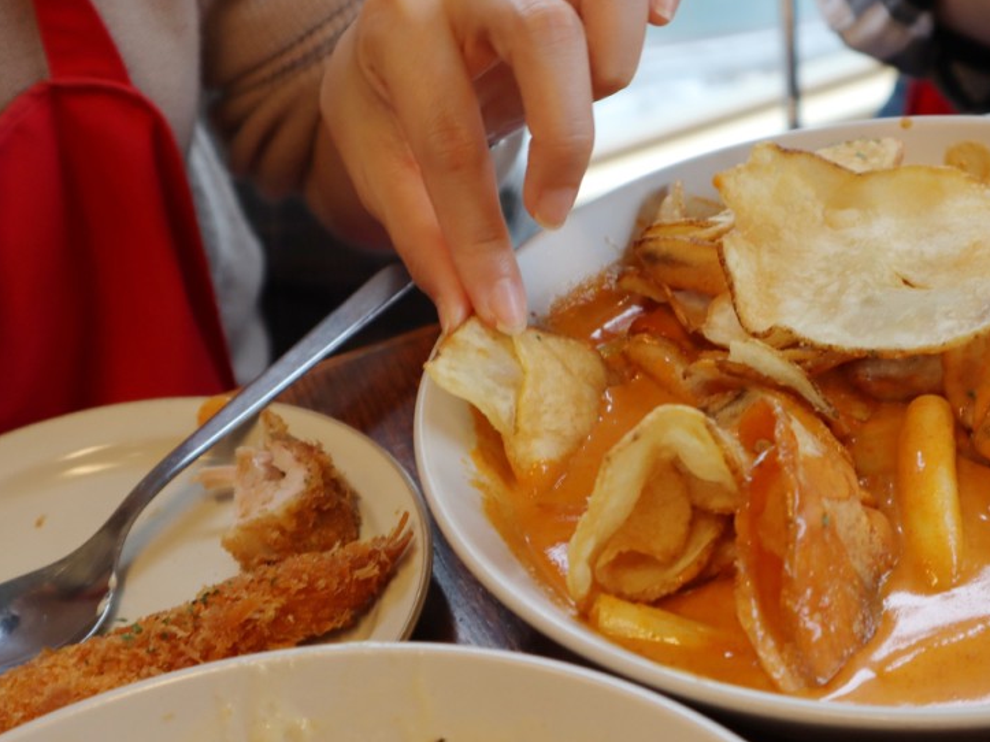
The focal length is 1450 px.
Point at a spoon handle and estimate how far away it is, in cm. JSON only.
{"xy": [264, 389], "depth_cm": 37.6}
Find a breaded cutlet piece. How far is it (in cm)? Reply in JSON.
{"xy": [285, 499], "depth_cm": 34.4}
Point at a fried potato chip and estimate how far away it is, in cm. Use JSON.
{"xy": [877, 253], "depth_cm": 34.7}
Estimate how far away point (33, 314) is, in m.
0.45
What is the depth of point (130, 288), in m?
0.47
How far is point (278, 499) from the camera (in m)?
0.34
